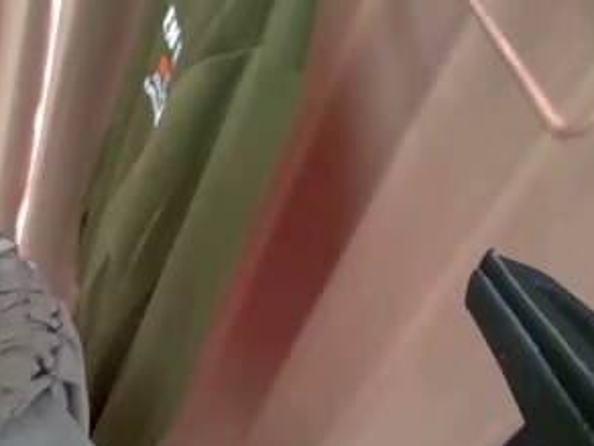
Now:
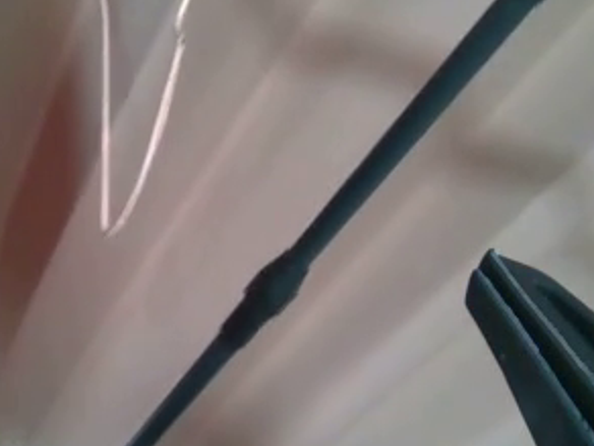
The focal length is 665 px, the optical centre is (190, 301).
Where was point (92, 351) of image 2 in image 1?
[348, 421]
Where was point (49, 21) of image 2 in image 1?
[330, 25]
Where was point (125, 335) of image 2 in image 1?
[390, 401]
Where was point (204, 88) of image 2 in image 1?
[517, 84]
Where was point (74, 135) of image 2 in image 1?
[347, 158]
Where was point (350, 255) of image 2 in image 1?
out of view
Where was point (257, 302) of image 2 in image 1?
out of view
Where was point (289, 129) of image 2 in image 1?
out of view
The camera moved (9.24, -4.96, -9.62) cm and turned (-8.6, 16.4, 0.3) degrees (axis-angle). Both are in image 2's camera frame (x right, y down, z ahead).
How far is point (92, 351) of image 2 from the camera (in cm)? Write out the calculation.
In image 1: (348, 421)
Lens distortion: small
Without the rotation = (348, 421) rotated by (8.6, -16.4, -0.3) degrees = (154, 317)
Shift in x = 154 - 92 = 62 px
Pixels from centre = 154 - 190 = -36 px
Depth = (focal length × move right - pixels from centre × move ahead) / shift = (665 × 9.24 - (-36) × (-9.62)) / 62 = (6144.6 - 346.32) / 62 = 5798.28 / 62 = 93.5 cm
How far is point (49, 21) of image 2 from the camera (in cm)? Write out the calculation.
In image 1: (330, 25)
Lens distortion: small
Without the rotation = (330, 25) rotated by (8.6, -16.4, -0.3) degrees = (139, -95)
Shift in y = -95 - 21 = -116 px
Pixels from centre = -95 - 301 = -396 px
Depth = (focal length × move down - pixels from centre × move ahead) / shift = (665 × (-4.96) - (-396) × (-9.62)) / (-116) = (-3298.4 - 3809.52) / (-116) = -7107.92 / (-116) = 61.3 cm
